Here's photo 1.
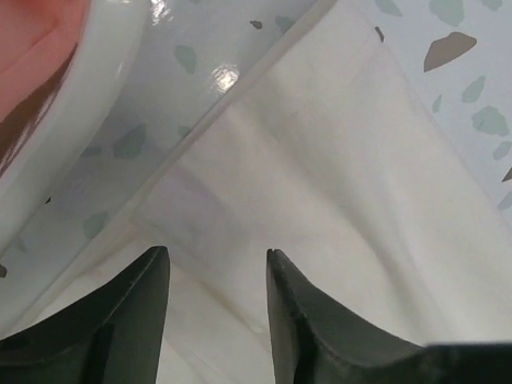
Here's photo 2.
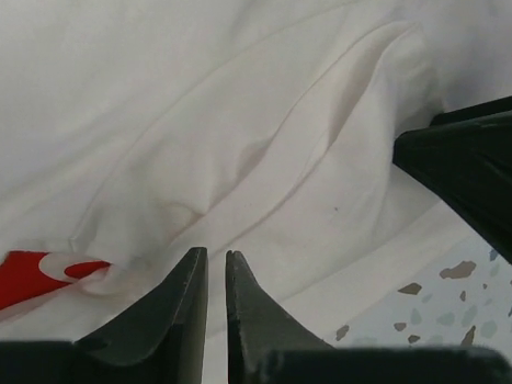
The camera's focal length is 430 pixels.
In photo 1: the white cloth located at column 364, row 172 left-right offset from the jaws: 6.3cm right.
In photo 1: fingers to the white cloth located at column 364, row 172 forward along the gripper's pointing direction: 4.9cm.
